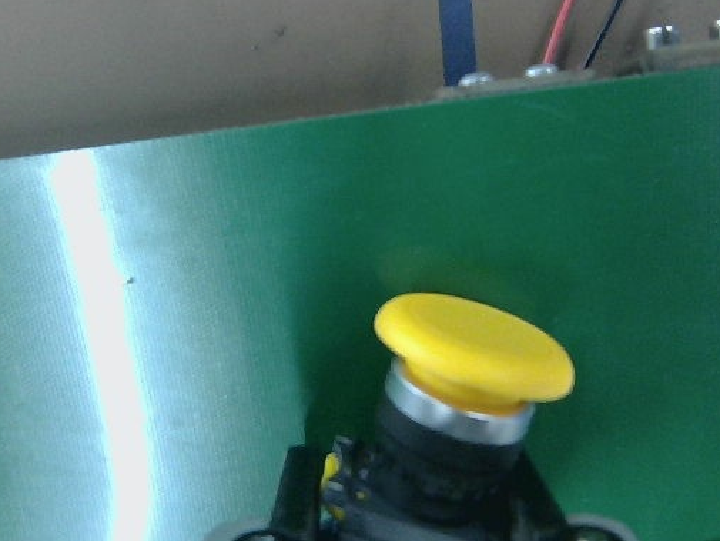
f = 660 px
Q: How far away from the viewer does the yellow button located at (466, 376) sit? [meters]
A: 0.129 m
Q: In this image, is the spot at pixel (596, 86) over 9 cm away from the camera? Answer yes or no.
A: yes
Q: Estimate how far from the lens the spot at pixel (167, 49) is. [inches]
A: 8.3 in
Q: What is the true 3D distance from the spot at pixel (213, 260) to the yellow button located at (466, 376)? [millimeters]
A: 63 mm
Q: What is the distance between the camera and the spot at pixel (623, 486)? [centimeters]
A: 15.8 cm
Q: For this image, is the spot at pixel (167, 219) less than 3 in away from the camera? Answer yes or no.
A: no
